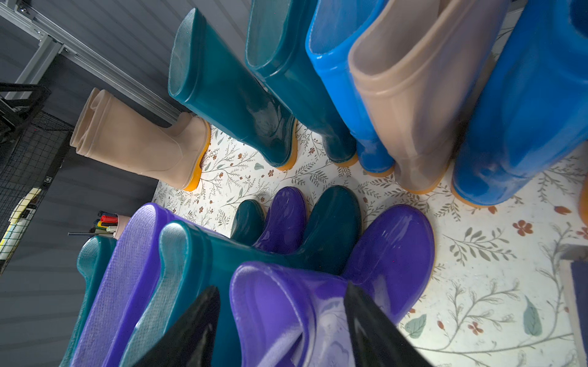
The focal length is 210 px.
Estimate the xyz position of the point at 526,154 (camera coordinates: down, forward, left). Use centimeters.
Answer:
(-1.4, 12.6, -14.8)

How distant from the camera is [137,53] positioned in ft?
1.971

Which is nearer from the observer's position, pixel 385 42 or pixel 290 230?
pixel 385 42

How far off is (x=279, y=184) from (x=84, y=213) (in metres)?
0.614

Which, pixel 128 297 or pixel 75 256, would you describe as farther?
pixel 75 256

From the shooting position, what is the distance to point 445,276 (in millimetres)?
268

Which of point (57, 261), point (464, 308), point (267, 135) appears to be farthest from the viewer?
point (57, 261)

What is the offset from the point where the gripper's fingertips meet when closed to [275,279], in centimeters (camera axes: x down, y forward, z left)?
(-0.7, 0.1, 0.5)

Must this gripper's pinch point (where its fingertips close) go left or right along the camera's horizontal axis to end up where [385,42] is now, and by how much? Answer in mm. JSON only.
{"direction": "right", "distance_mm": 59}

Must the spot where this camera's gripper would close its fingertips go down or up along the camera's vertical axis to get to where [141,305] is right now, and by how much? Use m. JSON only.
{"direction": "down", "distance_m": 0.037}

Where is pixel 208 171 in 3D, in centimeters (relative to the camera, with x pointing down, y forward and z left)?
(-2.3, 60.9, 22.5)

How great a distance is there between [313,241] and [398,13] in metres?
0.251

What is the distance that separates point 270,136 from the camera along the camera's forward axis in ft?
1.267

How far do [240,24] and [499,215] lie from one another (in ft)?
1.863

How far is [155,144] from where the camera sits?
1.700ft

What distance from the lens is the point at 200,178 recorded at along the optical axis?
0.620m

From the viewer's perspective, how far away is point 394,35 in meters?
0.123

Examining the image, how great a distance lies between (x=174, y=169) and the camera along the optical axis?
0.555 m

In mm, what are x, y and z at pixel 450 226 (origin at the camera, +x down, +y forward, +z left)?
(59, 281, -227)

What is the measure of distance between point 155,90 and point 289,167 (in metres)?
0.627

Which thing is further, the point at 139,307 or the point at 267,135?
the point at 267,135

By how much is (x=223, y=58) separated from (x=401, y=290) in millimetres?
370

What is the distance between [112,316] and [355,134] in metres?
0.273

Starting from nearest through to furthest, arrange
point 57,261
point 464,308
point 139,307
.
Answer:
point 139,307 → point 464,308 → point 57,261

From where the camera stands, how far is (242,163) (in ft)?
1.782

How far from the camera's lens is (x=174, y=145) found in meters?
0.569

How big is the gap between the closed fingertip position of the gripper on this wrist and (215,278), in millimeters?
61
